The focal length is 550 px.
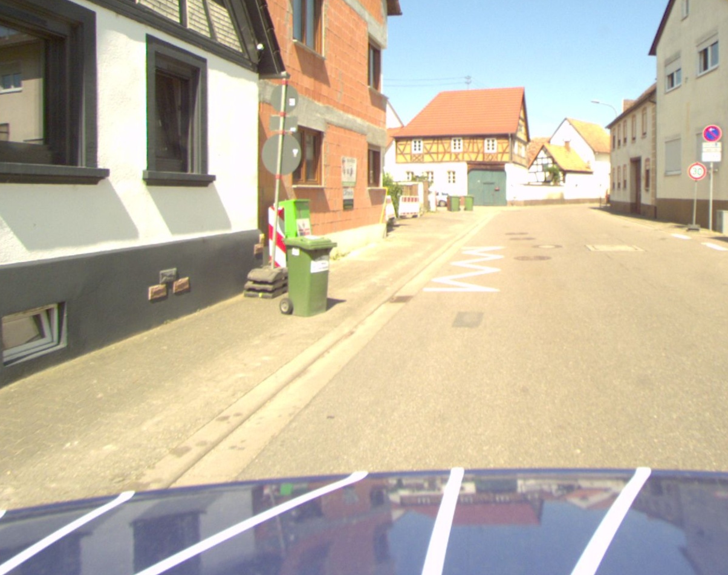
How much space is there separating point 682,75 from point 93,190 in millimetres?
22531

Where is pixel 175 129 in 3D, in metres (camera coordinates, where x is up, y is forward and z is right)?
(1.92, 6.86, -2.20)

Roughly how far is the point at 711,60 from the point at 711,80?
790 millimetres

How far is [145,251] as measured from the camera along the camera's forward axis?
246 inches

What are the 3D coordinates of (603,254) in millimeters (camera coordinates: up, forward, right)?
(769, 12878, 5942)

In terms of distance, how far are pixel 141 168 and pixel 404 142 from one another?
46247 millimetres

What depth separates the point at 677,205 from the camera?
70.3 ft

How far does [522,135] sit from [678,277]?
140ft

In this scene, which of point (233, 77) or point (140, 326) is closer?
point (140, 326)

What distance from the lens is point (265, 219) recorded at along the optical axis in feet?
31.8

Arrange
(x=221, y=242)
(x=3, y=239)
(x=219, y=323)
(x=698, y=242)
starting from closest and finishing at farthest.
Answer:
1. (x=3, y=239)
2. (x=219, y=323)
3. (x=221, y=242)
4. (x=698, y=242)

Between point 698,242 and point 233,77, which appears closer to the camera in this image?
point 233,77

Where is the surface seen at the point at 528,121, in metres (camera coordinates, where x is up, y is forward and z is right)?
(15.90, 49.83, 16.09)

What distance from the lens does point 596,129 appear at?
192 ft

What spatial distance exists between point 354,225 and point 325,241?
1856 mm

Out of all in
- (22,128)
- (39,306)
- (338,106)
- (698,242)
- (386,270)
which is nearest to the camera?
(39,306)

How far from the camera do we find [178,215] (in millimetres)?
6738

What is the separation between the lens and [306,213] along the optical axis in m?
9.93

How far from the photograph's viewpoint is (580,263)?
11.4 m

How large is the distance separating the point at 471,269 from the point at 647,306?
14.1ft

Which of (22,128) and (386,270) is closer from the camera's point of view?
(22,128)

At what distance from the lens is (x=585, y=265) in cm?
1109

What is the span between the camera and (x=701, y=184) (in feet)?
62.0
